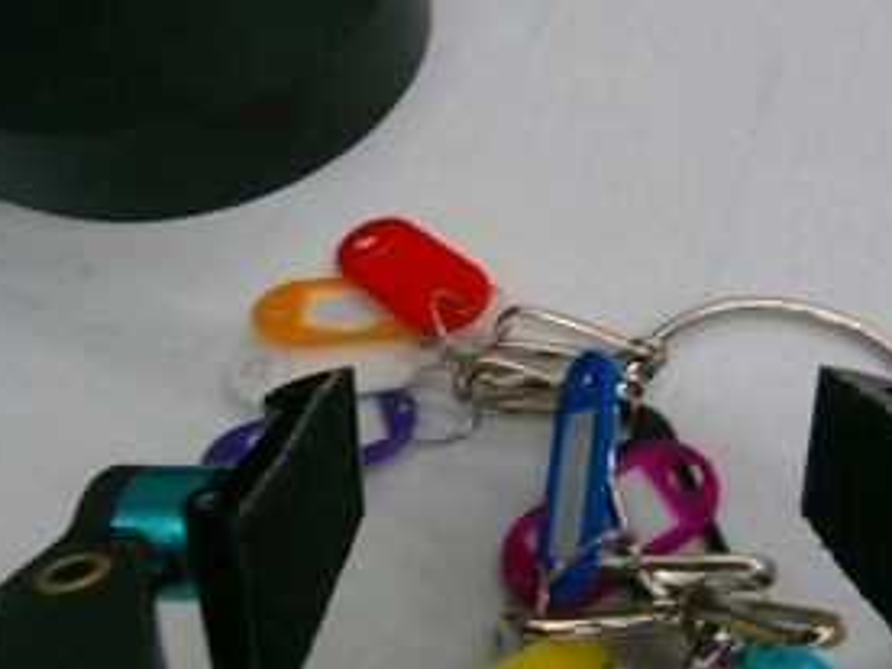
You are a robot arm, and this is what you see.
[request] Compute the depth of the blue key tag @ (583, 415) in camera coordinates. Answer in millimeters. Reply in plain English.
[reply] 134 mm, roughly.
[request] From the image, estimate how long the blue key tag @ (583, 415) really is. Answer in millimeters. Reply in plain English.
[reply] around 46 mm
